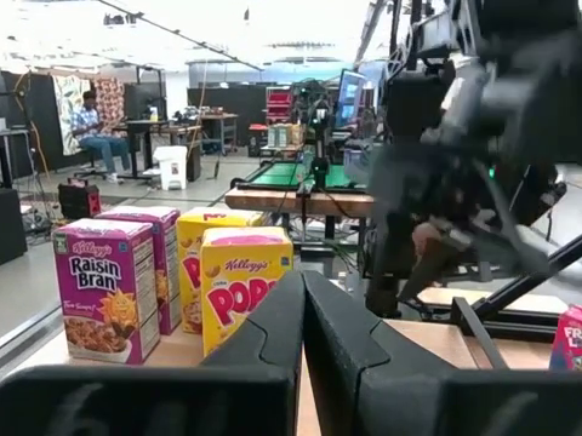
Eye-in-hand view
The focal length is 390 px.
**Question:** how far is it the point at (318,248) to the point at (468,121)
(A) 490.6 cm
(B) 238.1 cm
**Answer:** B

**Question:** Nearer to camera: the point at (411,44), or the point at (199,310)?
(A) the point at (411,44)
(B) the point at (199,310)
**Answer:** B

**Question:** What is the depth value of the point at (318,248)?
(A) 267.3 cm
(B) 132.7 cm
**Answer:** A

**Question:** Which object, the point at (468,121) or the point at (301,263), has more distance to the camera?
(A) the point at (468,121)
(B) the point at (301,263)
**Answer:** B

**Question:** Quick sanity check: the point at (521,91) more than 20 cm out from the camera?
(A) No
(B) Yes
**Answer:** B

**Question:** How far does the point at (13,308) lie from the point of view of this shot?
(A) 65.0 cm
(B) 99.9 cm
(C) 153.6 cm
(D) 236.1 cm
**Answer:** D

